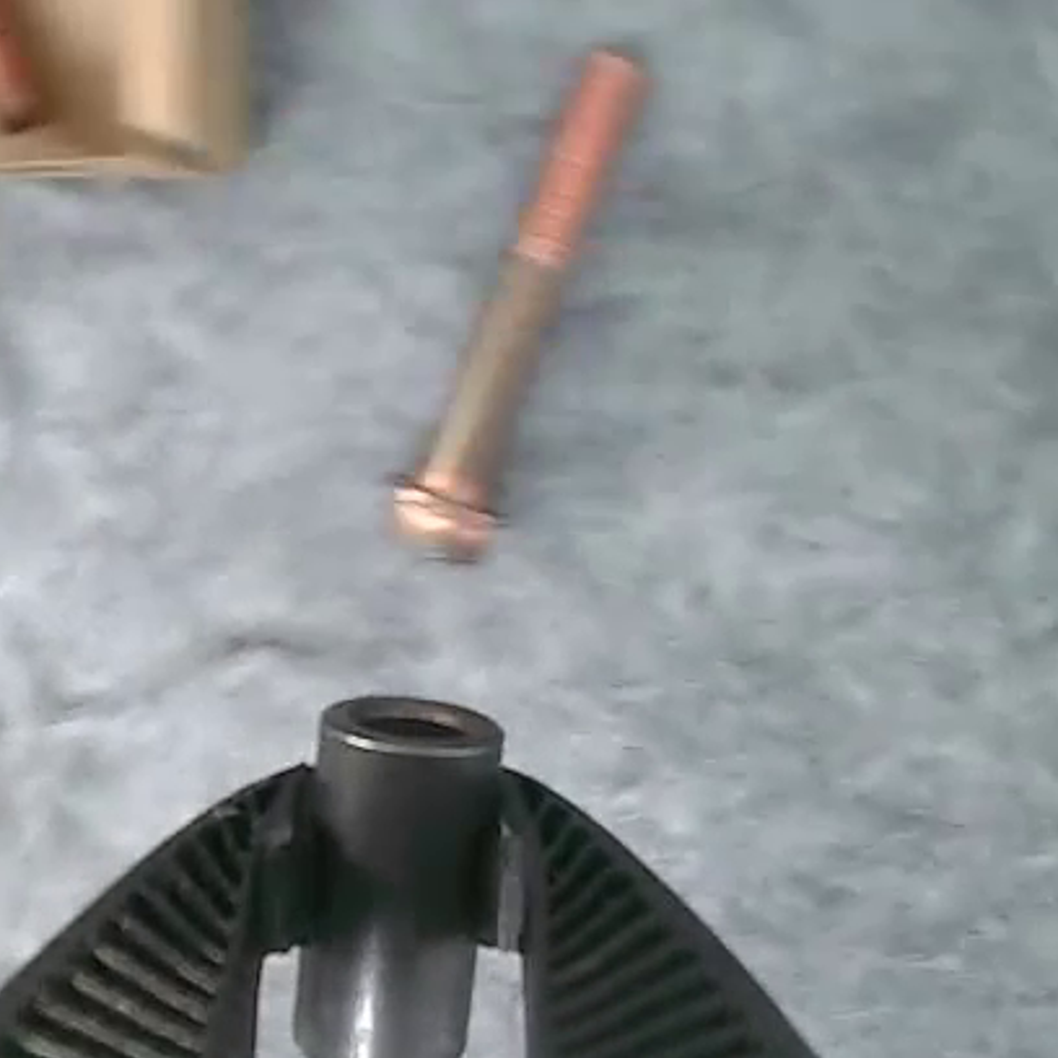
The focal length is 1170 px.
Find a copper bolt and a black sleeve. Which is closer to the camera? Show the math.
Copper bolt: at (522, 307), depth: about 17.8 cm
Black sleeve: at (398, 903), depth: about 11.5 cm
Comparison: 11.5 < 17.8
Closer to the camera: black sleeve
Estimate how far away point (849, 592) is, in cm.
18.3
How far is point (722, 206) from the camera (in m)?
0.172
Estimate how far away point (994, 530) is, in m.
0.178
